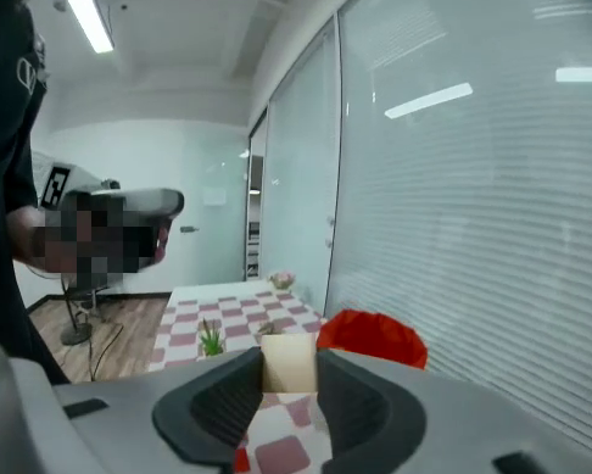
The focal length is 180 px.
How far off is pixel x=222, y=135 from whoever took this picture in mm?
=> 2375
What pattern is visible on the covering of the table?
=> A pink and white check
Please report the distance between the lens and pixel x=235, y=285. (in mm)
=> 956
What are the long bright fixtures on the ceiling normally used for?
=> Lighting the room
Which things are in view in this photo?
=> The view includes a gripper holding a pale block, a table with a checked covering, a small green plant, a red object, glass partitions, ceiling lights and part of a person.
So how far is the red container at x=373, y=335 from pixel x=188, y=323 in mm?
=> 605
